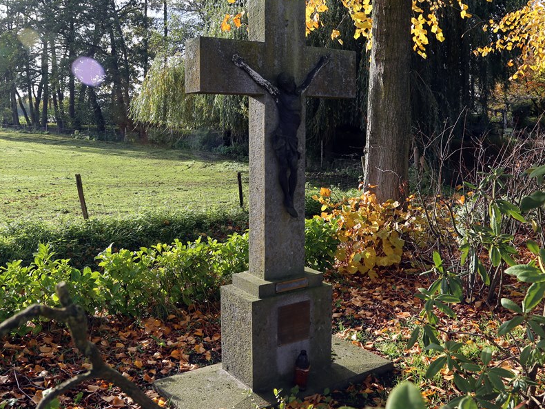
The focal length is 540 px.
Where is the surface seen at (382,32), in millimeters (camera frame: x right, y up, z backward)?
(1474, 2293, -7073)

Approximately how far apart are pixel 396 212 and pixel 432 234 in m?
0.68

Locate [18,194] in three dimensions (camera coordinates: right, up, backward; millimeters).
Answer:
(-6691, 275, -14411)

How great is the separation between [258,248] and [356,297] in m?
2.24

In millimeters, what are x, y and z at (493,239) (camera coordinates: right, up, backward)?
(1207, -192, -2875)

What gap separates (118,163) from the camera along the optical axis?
2266 cm

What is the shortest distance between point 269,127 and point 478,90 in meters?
12.5

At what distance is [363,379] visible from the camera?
4068 mm

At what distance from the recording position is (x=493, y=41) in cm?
1417

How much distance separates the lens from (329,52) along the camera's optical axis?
4.29 m

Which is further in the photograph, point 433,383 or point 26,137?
point 26,137

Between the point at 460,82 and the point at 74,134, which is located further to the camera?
the point at 74,134

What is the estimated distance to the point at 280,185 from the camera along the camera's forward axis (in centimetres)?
395

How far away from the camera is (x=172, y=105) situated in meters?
19.9

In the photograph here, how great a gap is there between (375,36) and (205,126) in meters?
19.3

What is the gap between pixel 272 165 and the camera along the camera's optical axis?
154 inches

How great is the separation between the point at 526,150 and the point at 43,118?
38.0 m

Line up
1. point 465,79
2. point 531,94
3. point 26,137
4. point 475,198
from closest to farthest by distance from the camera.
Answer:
point 475,198 < point 465,79 < point 531,94 < point 26,137

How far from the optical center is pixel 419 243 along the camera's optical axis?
20.6ft

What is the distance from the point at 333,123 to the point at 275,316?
1142 cm

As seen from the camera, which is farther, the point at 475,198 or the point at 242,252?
the point at 242,252

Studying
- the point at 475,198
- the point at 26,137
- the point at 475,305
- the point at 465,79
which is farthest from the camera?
the point at 26,137

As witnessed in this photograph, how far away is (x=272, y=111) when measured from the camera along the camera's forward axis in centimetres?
392
